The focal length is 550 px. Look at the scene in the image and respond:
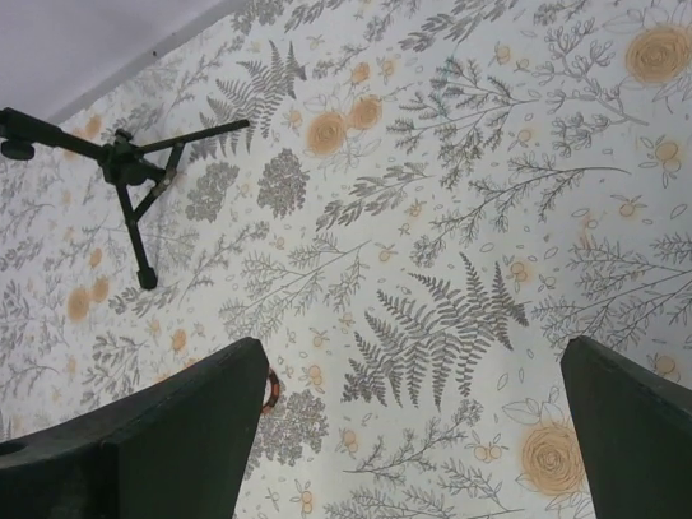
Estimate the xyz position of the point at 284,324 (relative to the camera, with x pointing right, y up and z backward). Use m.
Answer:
(-0.049, -0.055, -0.469)

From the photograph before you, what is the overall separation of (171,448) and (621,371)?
0.087 m

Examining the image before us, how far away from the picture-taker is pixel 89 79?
0.705 m

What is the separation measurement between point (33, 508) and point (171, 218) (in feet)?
1.763

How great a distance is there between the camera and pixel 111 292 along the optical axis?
0.615 metres

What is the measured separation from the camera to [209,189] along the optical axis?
1.819ft

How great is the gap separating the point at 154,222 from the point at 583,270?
1.417 ft

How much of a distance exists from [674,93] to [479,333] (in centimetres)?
19.6

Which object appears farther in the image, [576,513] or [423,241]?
[423,241]

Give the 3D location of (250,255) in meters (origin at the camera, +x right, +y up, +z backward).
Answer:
(-0.083, 0.003, -0.506)

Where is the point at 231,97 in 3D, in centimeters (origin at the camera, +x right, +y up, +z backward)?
(-10.9, 15.7, -56.1)

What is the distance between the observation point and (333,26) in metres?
0.500

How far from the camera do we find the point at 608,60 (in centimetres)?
35.0

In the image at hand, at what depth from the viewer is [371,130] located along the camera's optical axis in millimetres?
454

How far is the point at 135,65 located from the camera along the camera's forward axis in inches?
26.42

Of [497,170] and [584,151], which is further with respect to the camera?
[497,170]

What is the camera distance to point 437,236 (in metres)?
0.400

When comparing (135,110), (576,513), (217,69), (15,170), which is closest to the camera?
(576,513)

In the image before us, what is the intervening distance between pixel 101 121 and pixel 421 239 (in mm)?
460

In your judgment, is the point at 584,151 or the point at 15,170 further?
the point at 15,170

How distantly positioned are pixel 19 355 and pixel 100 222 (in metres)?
0.197

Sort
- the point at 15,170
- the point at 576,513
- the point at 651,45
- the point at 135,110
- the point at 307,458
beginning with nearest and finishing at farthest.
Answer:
the point at 576,513 < the point at 651,45 < the point at 307,458 < the point at 135,110 < the point at 15,170

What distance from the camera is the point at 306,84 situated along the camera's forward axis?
50.6 centimetres
